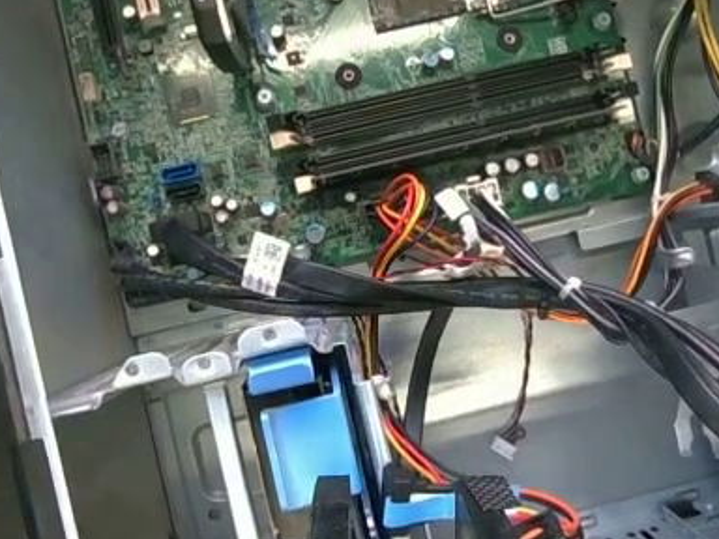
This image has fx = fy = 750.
nearest to cam (the point at x=543, y=356|the small blue connector at pixel x=420, y=502): small blue connector at pixel x=420, y=502
depth at the point at x=236, y=178 (cm): 32.7
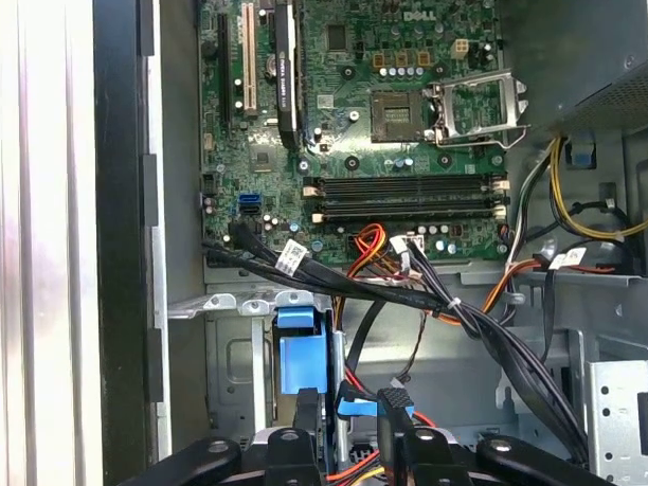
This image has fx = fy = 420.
nearest to cam (the point at x=519, y=31|the point at x=593, y=407): point at x=593, y=407
depth at the point at x=572, y=130 (cm): 31.0
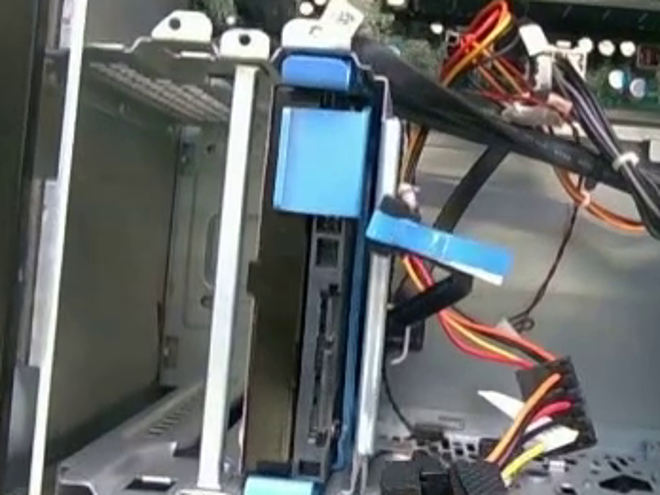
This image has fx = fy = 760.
nearest to cam (the black connector at pixel x=475, y=478|the point at x=59, y=124): black connector at pixel x=475, y=478
depth at the disk at pixel x=300, y=313 (cm): 19.3
